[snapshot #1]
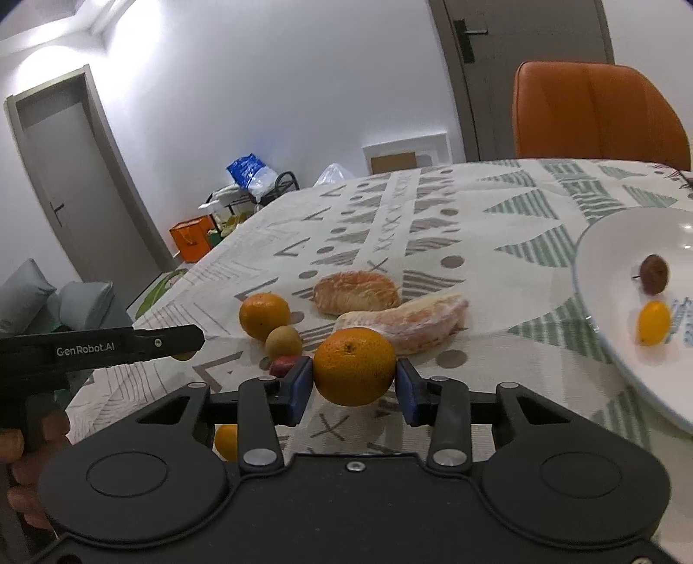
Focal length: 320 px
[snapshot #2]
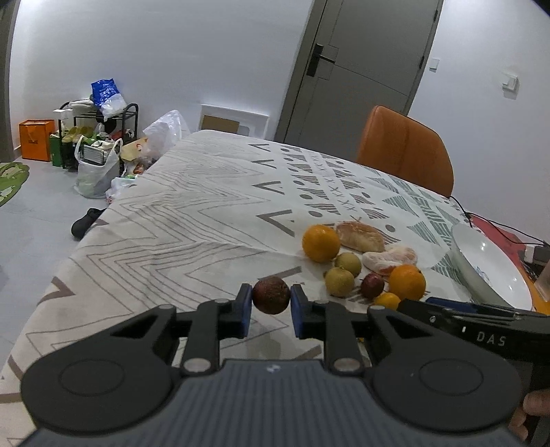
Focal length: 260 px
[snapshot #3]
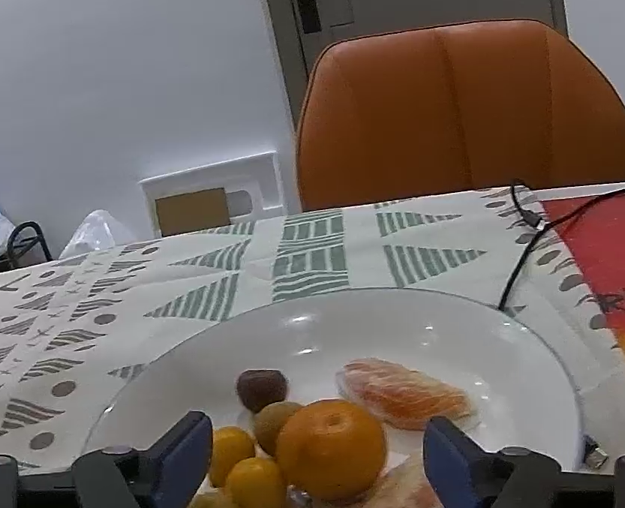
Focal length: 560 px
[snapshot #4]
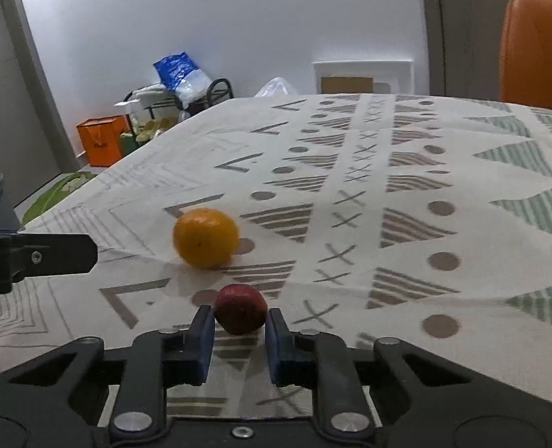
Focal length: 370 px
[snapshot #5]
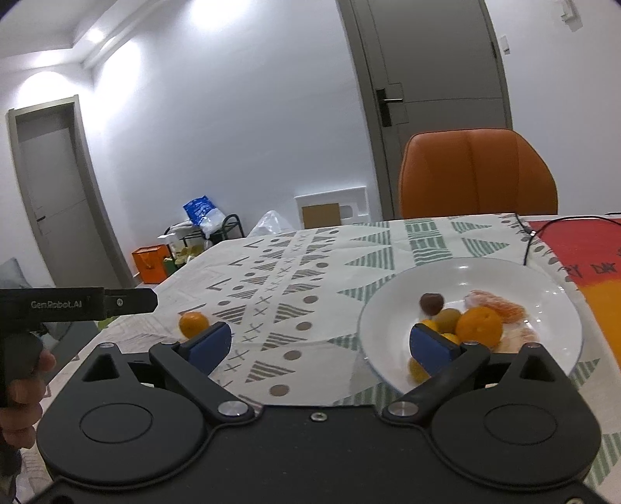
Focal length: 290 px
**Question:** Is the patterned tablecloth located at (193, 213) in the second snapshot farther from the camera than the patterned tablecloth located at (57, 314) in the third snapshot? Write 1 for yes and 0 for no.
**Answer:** 0

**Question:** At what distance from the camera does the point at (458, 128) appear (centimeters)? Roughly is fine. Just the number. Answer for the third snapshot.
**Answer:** 76

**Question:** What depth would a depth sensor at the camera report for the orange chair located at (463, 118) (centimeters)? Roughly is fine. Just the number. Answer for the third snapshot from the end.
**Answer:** 76

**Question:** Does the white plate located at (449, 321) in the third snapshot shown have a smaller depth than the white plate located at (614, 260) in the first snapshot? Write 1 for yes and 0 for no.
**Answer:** 0

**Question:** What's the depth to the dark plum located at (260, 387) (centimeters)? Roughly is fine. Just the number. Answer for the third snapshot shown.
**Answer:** 26

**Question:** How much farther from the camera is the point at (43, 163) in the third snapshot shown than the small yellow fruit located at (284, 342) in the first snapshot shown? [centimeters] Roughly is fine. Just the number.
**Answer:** 160

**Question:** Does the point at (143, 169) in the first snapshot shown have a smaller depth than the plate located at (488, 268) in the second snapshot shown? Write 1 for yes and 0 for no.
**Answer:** 0

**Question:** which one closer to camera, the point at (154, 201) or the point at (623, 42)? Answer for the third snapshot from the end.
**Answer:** point at (623, 42)

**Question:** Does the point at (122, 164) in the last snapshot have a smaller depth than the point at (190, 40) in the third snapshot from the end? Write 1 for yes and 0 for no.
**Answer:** 0

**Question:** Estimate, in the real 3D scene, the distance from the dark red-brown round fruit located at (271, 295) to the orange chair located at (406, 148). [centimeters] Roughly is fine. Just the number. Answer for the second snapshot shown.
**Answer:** 90

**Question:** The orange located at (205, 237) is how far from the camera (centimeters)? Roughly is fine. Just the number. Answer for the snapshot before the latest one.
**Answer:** 21

